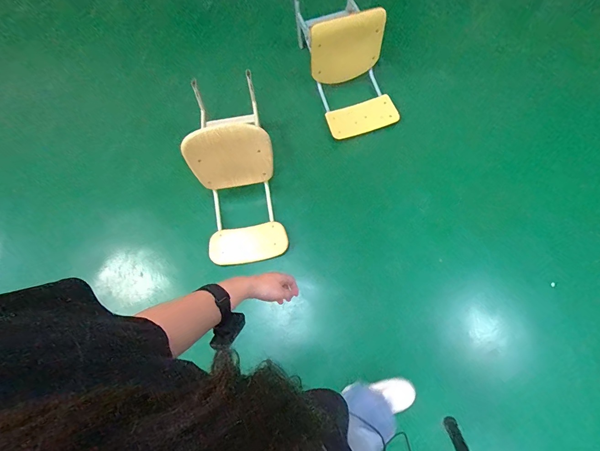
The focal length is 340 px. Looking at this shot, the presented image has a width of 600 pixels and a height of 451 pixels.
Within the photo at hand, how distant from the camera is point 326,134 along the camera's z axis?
188.0 cm

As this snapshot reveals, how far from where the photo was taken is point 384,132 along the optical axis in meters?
2.028

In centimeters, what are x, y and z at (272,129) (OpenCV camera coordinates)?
(-15.2, -52.5, 185.5)

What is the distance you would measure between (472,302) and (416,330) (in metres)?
0.300

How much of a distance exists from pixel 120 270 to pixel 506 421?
1.824m

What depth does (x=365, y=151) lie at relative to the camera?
1.946m

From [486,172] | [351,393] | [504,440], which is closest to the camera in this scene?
[351,393]

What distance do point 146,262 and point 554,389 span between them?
1916 mm

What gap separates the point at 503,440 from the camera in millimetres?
1460

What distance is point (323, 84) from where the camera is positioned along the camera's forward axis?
2.006 meters

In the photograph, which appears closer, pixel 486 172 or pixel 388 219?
pixel 388 219

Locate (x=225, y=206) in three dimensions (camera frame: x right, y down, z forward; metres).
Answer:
(-0.387, -0.099, 1.763)

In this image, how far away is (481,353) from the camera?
1542 mm

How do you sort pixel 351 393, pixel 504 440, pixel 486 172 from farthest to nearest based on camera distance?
pixel 486 172 > pixel 504 440 > pixel 351 393

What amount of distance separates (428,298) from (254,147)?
44.17 inches

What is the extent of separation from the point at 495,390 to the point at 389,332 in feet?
1.691

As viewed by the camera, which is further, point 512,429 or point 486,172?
point 486,172

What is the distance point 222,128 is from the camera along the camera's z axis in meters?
1.309

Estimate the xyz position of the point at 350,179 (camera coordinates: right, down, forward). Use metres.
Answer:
(0.273, -0.243, 1.810)

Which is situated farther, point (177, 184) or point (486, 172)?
point (486, 172)

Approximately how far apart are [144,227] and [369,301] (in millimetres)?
1143

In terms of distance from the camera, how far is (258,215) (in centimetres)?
186.5

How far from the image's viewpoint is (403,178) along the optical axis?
1.982 metres
